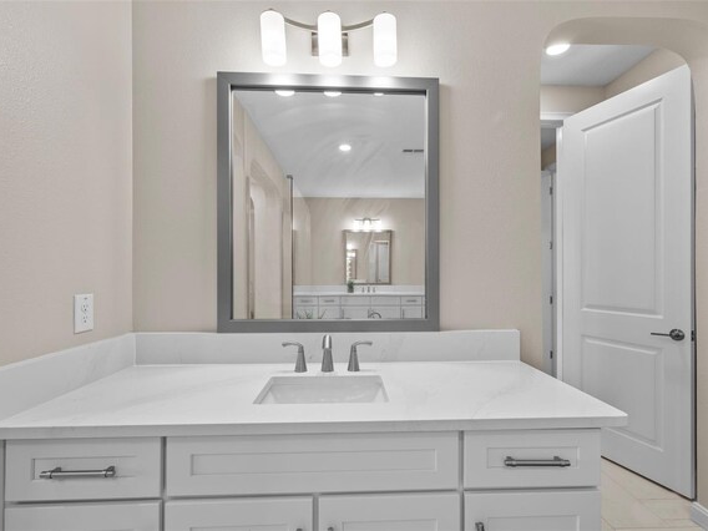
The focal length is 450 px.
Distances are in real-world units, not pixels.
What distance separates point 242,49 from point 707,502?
275cm

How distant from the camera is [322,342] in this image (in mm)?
1656

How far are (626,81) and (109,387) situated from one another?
11.4ft

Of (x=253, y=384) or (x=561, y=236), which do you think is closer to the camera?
(x=253, y=384)

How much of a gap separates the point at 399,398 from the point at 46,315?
0.98 m

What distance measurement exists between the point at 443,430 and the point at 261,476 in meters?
0.44

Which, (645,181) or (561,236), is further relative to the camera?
(561,236)

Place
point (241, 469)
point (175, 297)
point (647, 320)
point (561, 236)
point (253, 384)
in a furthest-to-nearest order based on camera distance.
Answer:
point (561, 236) → point (647, 320) → point (175, 297) → point (253, 384) → point (241, 469)

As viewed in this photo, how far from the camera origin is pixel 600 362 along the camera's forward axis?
104 inches

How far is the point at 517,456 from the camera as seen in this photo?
3.61 ft

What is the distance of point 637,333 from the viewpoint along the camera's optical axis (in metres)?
2.39

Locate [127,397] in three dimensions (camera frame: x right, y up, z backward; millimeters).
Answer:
(-623, -362, -1261)

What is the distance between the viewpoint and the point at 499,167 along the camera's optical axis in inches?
68.8

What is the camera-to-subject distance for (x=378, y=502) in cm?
108

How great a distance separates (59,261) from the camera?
128cm

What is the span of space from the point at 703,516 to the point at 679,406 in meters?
0.48

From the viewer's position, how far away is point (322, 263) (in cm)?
172

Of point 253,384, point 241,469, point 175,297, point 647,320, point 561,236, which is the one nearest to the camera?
point 241,469

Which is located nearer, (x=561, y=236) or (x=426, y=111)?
(x=426, y=111)

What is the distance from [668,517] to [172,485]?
2209 mm

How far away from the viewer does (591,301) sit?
2.68 meters

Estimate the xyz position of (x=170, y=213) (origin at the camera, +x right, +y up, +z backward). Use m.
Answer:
(-0.69, 0.19, -1.71)

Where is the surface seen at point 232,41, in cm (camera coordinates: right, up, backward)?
(-46, 84, -172)
